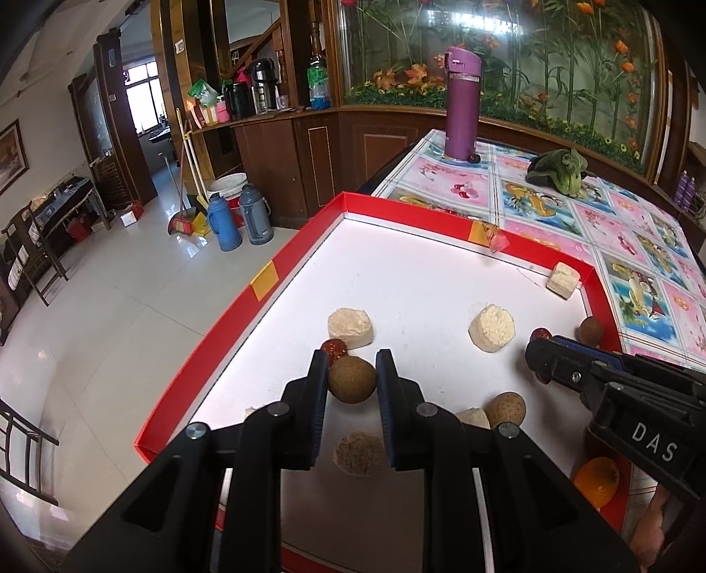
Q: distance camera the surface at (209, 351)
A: From where the picture was taken, the surface at (209, 351) is about 140 millimetres away.
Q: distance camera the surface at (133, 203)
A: From where the picture was taken, the surface at (133, 203) is about 2301 millimetres away.
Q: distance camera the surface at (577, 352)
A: From where the picture was taken, the surface at (577, 352) is about 93 millimetres away.
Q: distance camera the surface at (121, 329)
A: From where the picture was taken, the surface at (121, 329) is about 1153 millimetres away.
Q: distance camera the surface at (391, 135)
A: From where the picture was taken, the surface at (391, 135) is about 1188 millimetres away.
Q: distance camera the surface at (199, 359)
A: From where the picture was taken, the surface at (199, 359) is about 134 millimetres away.
